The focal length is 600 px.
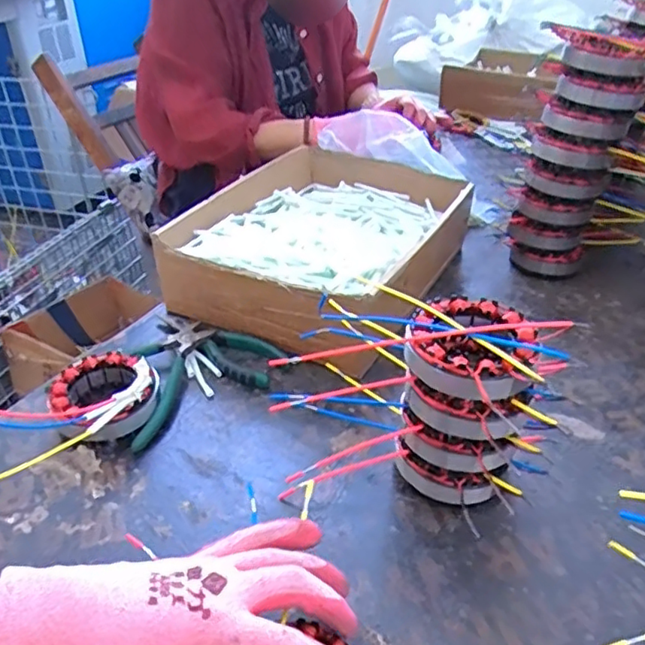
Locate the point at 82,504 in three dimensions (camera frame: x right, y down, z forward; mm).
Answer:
(-175, 133, 439)

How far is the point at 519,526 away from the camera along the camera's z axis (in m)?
0.428

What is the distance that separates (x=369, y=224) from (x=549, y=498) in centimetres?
38.8

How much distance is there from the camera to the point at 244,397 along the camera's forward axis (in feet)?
1.767

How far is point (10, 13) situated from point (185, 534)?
1.697 m

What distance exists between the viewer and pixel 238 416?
51.9cm

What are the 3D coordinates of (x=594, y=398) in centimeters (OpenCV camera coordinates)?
(24.6, 6.8, 54.5)

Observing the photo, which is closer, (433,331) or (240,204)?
(433,331)

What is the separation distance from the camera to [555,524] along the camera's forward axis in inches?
16.95

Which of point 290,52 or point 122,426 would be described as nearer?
point 122,426

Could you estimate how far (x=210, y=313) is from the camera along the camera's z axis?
0.609 m

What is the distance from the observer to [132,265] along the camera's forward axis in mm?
1409

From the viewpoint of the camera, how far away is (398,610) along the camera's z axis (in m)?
0.379

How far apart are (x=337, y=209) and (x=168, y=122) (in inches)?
18.19

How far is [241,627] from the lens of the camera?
0.295 meters

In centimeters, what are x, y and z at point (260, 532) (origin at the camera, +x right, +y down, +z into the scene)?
(-3.6, 12.3, 35.2)

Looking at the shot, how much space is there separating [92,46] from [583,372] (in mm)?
1945

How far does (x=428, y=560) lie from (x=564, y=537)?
0.100 meters

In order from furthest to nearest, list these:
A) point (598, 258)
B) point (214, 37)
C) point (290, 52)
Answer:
1. point (290, 52)
2. point (214, 37)
3. point (598, 258)

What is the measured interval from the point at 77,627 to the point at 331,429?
0.262m

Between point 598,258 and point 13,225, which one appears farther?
point 13,225

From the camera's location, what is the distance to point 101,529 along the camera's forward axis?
426mm

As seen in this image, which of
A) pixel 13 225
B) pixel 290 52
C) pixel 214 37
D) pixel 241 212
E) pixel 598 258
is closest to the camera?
pixel 241 212
